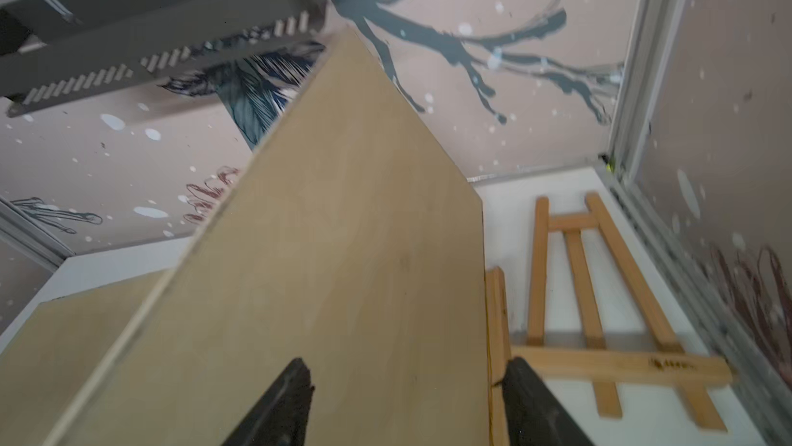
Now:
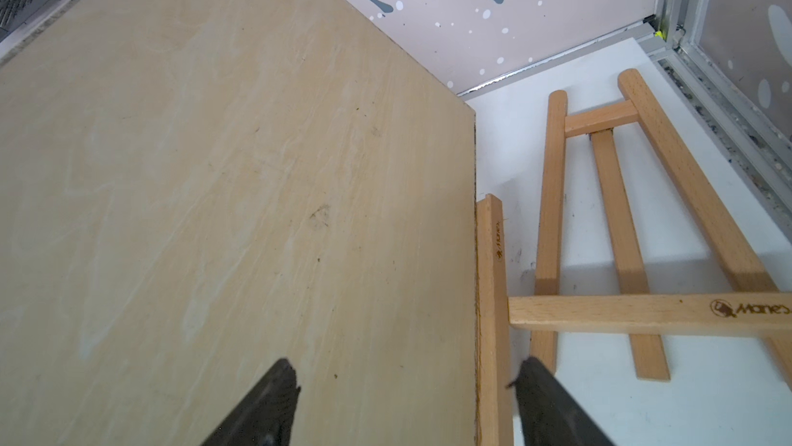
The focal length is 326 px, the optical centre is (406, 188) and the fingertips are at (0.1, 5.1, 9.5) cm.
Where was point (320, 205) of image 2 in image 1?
[405, 254]
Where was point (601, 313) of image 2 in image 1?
[574, 361]
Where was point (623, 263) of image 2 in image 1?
[589, 331]
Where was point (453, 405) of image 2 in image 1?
[476, 421]
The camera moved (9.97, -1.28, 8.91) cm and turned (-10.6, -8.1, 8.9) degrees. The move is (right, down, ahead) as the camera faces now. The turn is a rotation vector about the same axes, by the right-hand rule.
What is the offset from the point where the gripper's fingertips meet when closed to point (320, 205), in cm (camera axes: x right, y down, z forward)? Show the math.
Match in image 1: (405, 254)
Lens distortion: small
With the camera's turn undone = (405, 254) rotated by (10.6, 8.1, -8.9) degrees = (456, 189)
Disparity in x = 456 - 320 = 136 px
Pixels from centre = 456 - 406 = 50 px
Depth = (focal length · move right - pixels from centre · move ahead) / disparity = (326 · 9.97 - 50 · 8.91) / 136 = (3250.22 - 445.5) / 136 = 2804.72 / 136 = 20.6 cm
Right of the camera = (x - centre x) · depth / focal length = (320 - 406) · 20.6 / 326 = -5.4 cm
Down from the camera = (y - centre y) · depth / focal length = (205 - 188) · 20.6 / 326 = 1.1 cm
From the fingertips = (right, down, depth) - fingertips = (-5.4, 1.1, 20.6) - (0.1, 5.1, 9.5) = (-5.5, -4.0, 11.1) cm
Between the fingers? no
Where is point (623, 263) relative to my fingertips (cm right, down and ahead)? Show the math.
Match in image 1: (589, 331)
Lens distortion: small
With the camera's turn undone = (589, 331) rotated by (10.6, 8.1, -8.9) degrees = (659, 240)
Disparity in x = 659 - 623 = 36 px
Pixels from centre = 659 - 406 = 253 px
Depth = (focal length · move right - pixels from centre · move ahead) / disparity = (326 · 9.97 - 253 · 8.91) / 36 = (3250.22 - 2254.23) / 36 = 995.99 / 36 = 27.7 cm
Right of the camera ≈ 18.5 cm
Down from the camera ≈ 6.0 cm
From the fingertips = (right, down, depth) - fingertips = (18.5, 6.0, 27.7) - (0.1, 5.1, 9.5) = (18.4, 0.9, 18.2) cm
Between the fingers? no
